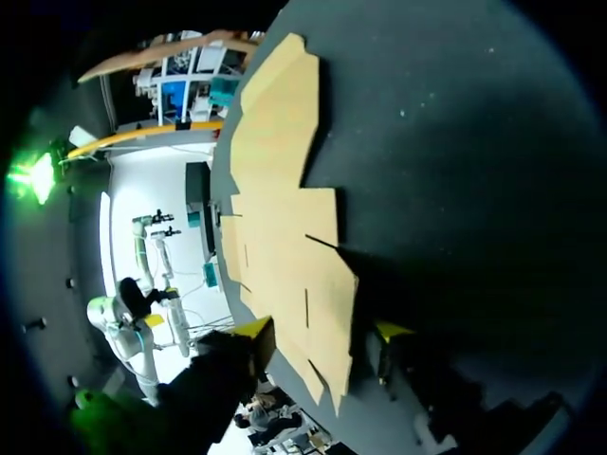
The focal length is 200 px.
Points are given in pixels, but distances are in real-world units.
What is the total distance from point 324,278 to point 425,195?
0.093 meters

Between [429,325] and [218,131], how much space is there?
3.928 m

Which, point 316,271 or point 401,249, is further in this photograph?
point 316,271

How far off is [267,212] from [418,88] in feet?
0.622

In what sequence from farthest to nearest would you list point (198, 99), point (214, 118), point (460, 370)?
point (214, 118) > point (198, 99) > point (460, 370)

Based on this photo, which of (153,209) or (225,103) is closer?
(225,103)

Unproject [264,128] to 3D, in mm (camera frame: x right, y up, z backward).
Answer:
(-62, 134, -197)

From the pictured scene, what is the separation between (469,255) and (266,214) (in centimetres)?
20.3

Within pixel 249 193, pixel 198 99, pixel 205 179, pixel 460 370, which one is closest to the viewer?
pixel 460 370

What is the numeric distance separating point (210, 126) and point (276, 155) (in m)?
0.869

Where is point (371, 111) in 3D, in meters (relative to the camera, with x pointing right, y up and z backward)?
(0.030, 0.075, -0.092)

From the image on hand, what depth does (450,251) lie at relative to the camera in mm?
72

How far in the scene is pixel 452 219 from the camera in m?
0.069

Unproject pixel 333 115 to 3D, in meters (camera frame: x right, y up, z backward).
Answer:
(0.011, 0.088, -0.115)

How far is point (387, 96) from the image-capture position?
80mm

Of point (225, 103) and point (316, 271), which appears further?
point (225, 103)

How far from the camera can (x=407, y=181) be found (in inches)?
3.33

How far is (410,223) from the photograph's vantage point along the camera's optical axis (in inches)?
3.44

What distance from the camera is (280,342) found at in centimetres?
26.6

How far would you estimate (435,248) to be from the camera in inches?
3.07

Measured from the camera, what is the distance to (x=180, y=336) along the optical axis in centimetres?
123.5

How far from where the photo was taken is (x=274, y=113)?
6.75 inches

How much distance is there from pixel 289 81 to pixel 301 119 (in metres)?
0.057
